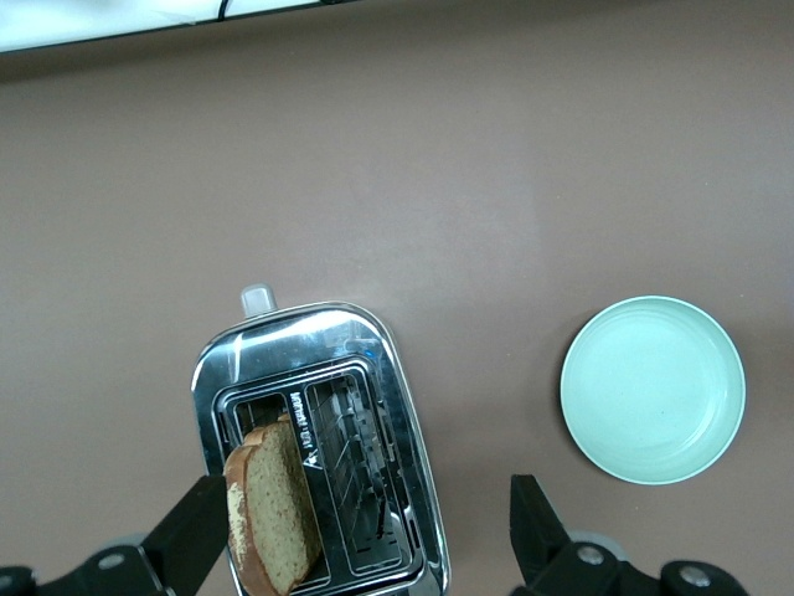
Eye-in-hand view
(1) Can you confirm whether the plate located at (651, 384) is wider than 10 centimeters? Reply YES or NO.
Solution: YES
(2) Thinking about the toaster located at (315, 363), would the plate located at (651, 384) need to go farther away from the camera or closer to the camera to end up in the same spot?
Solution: closer
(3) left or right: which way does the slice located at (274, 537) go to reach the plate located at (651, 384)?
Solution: right
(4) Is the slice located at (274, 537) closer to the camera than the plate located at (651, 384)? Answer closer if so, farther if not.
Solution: closer
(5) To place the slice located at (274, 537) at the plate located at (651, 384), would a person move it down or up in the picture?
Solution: up
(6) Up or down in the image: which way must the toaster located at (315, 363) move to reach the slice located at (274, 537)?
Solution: down
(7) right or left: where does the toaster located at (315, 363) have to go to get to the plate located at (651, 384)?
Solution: right
